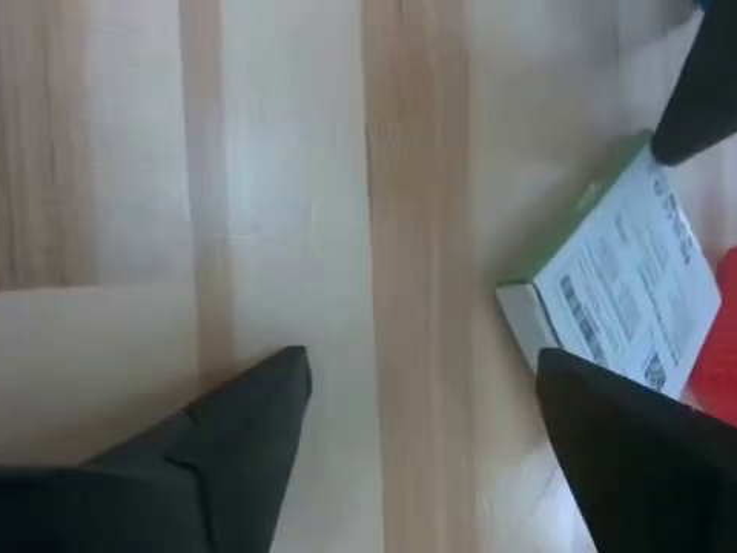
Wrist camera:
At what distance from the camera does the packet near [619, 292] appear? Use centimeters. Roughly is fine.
16 cm
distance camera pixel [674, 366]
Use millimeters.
180 mm
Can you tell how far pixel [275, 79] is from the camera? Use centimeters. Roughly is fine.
10 cm
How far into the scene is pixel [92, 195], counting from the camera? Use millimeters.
79 mm
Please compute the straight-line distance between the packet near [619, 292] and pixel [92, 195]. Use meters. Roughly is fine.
0.15 m
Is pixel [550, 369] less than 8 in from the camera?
yes
